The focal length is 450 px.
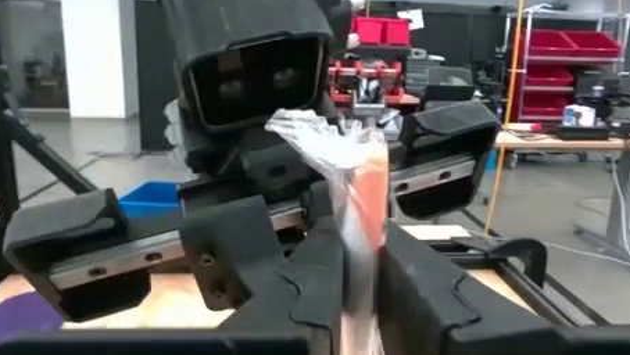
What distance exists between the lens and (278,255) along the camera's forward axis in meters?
0.15

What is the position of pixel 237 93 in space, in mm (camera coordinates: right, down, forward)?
(-27, -29, 156)

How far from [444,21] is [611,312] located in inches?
137.25

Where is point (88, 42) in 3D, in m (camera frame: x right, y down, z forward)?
(-2.611, -1.557, 5.024)

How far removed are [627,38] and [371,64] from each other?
13.607 feet

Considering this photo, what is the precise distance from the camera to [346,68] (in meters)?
2.21

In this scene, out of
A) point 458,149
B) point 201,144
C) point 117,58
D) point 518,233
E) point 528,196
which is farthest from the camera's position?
point 117,58

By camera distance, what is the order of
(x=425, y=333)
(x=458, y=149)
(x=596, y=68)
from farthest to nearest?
(x=596, y=68) → (x=458, y=149) → (x=425, y=333)

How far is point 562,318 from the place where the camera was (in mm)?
547

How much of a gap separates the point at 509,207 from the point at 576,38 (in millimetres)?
2283

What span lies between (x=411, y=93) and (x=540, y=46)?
306.9cm

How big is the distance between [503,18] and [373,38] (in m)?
3.23

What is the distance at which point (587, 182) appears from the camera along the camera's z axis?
14.263 feet

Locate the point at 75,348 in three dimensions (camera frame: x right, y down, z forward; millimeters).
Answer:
(-19, 13, 35)

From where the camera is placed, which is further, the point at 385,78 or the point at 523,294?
the point at 385,78

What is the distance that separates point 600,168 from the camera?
4.82 metres

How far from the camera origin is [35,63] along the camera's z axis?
4962 mm

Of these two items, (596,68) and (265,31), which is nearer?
(265,31)

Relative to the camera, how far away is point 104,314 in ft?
0.59

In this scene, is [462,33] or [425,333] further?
[462,33]

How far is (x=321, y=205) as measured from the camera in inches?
6.30

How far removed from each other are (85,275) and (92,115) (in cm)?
570.4

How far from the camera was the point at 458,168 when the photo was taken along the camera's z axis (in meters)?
0.19
